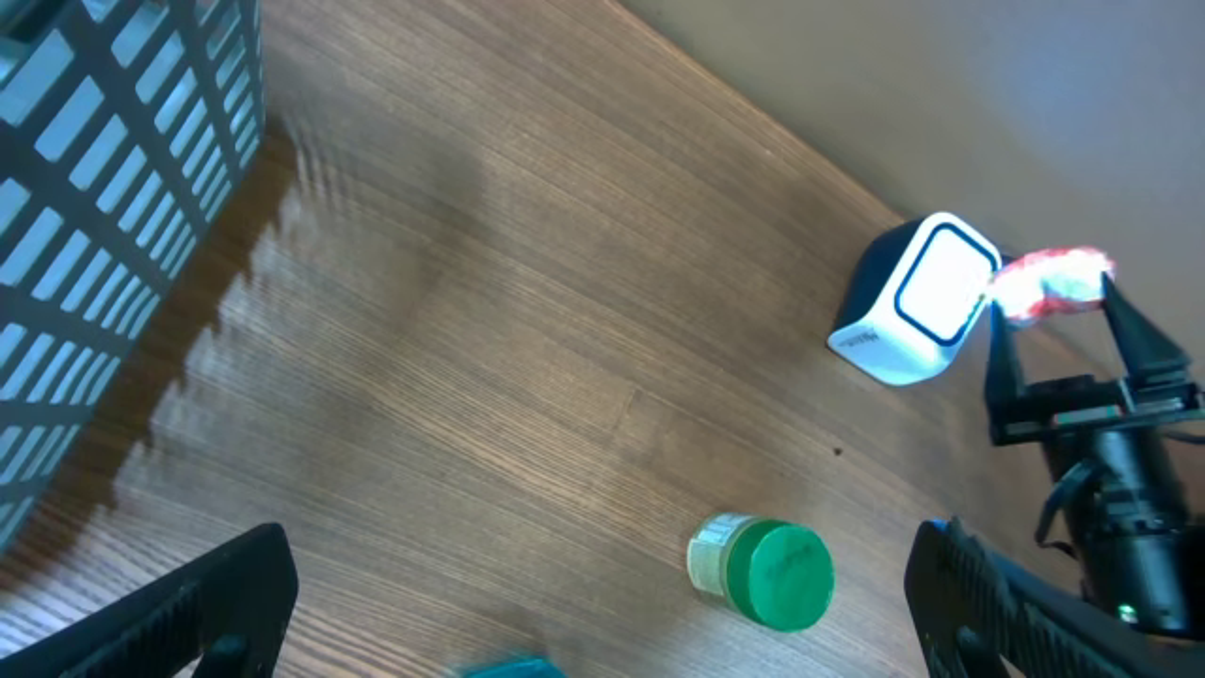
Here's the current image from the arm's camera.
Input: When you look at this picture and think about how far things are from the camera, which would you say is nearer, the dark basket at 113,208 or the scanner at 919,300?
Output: The dark basket.
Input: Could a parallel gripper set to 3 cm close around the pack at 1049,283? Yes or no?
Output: No.
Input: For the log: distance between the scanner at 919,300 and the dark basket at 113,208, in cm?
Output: Approx. 49.9 cm.
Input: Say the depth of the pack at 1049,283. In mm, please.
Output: Approx. 378 mm.
